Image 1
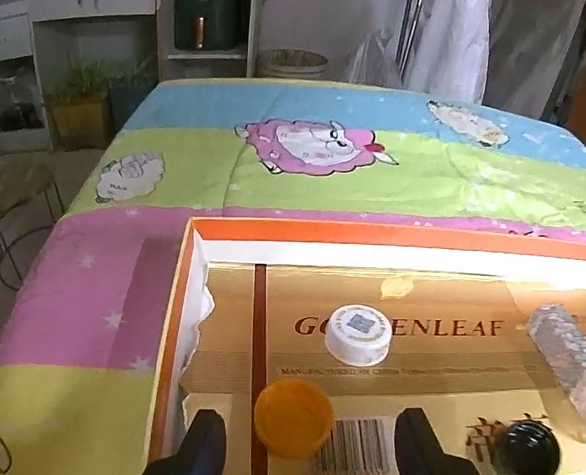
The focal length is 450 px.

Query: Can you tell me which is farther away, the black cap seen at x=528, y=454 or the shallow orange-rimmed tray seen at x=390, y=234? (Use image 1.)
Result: shallow orange-rimmed tray
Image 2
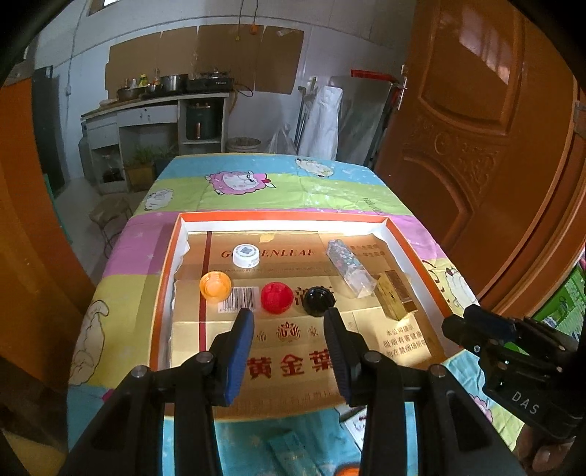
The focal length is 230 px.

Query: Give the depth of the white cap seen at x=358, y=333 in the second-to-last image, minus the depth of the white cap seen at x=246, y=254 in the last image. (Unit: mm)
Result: -47
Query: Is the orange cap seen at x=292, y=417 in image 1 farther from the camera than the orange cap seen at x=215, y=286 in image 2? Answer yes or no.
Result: No
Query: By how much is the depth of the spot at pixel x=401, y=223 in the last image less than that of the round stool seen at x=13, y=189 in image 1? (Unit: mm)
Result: 590
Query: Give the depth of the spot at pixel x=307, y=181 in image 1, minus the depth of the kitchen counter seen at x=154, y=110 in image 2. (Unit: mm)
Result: -741
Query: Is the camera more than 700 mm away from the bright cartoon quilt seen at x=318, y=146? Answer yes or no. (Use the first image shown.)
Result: No
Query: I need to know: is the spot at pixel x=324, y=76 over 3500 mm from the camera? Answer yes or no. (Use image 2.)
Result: No
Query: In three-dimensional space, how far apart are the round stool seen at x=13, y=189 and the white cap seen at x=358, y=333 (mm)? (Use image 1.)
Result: 1097
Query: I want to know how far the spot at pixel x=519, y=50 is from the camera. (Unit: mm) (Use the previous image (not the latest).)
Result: 1310
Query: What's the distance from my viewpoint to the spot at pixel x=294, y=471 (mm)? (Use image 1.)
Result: 152
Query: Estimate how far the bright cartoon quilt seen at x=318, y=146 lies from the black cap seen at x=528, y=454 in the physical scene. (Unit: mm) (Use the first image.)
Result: 289
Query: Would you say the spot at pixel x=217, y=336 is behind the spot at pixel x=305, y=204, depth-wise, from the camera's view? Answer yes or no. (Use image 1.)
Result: No
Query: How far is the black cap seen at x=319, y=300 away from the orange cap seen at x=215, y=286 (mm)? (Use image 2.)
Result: 101
